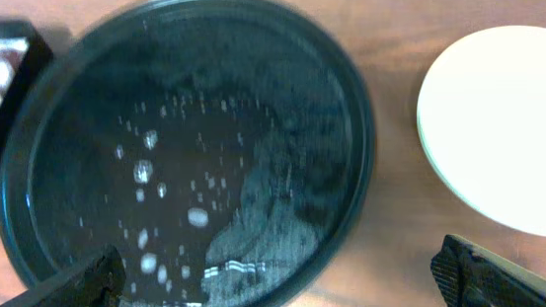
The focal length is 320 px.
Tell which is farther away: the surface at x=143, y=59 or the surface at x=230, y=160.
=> the surface at x=143, y=59
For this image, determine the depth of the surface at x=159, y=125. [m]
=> about 0.32 m
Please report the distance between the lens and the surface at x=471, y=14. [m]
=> about 0.34 m
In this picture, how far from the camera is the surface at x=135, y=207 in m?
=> about 0.29 m
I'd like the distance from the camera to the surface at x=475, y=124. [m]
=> about 0.29 m
